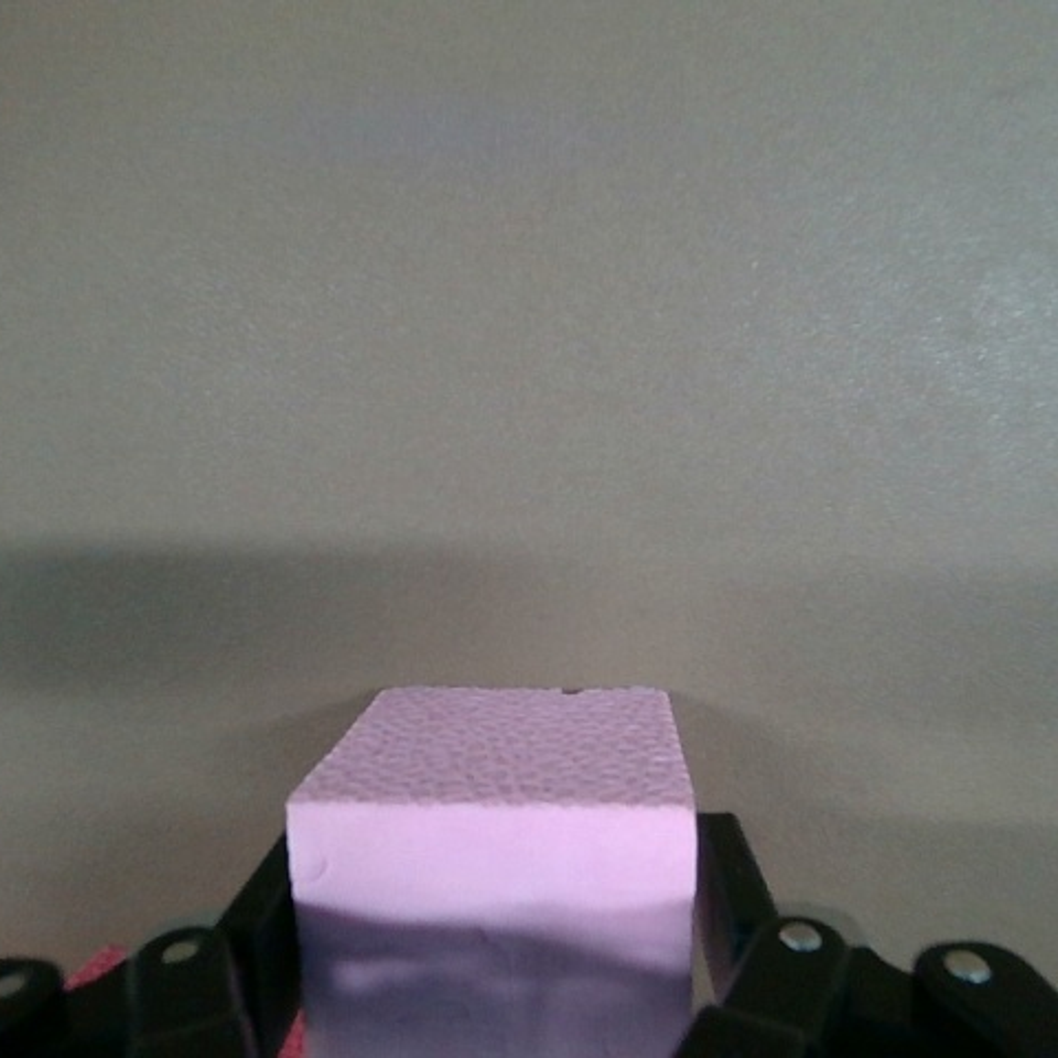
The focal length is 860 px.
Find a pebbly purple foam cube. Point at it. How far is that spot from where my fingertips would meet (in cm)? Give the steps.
Where the fingertips would meet: pixel (515, 843), depth ≈ 16.4 cm
Pebbly purple foam cube: pixel (490, 843), depth ≈ 11.9 cm
Forward = object depth - fingertip depth = 11.9 - 16.4 = -4.5 cm
Right of the fingertips ≈ 0.0 cm
Down from the fingertips ≈ -1.6 cm
Straight-line distance = sqrt(forward^2 + right^2 + down^2) = sqrt((-4.5)^2 + 0.0^2 + (-1.6)^2) = 4.8 cm
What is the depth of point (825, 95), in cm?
16.9
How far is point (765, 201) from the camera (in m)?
0.171
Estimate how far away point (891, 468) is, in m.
0.174
